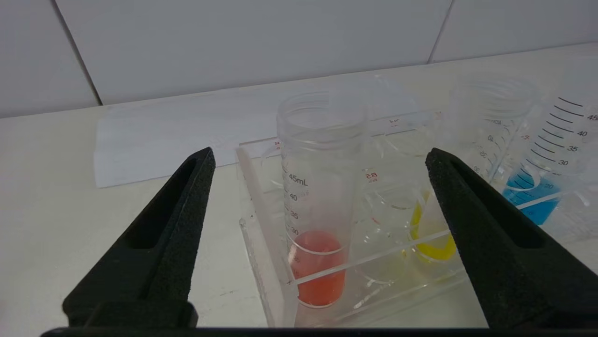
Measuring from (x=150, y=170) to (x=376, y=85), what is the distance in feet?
0.86

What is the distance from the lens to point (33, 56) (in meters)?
0.25

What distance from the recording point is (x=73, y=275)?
0.18 metres

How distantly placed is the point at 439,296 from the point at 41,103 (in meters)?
0.37

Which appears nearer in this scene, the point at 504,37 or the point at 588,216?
the point at 588,216

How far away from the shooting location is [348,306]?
0.587ft

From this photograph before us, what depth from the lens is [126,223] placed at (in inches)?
8.18

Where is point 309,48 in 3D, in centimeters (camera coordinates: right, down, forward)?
(1.5, -13.1, 33.6)

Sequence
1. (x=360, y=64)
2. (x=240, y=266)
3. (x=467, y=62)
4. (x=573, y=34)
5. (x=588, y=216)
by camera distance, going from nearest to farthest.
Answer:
(x=240, y=266) < (x=588, y=216) < (x=360, y=64) < (x=467, y=62) < (x=573, y=34)

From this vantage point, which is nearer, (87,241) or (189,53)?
(87,241)

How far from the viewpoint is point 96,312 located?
5.8cm

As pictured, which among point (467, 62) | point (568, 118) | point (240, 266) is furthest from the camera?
point (467, 62)

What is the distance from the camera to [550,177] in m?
0.17

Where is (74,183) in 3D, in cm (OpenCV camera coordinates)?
(-17.0, 1.3, 22.8)

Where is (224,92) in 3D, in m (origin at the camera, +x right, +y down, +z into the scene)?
(-0.076, -0.078, 0.322)

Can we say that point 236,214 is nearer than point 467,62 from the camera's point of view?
Yes

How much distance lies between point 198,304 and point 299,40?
27.1 centimetres

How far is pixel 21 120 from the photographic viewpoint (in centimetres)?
27.2

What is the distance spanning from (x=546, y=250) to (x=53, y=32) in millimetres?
339

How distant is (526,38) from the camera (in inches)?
17.53

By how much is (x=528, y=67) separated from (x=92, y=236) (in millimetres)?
558

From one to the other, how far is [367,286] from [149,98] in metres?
0.28

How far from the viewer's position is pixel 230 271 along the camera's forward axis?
0.624 ft
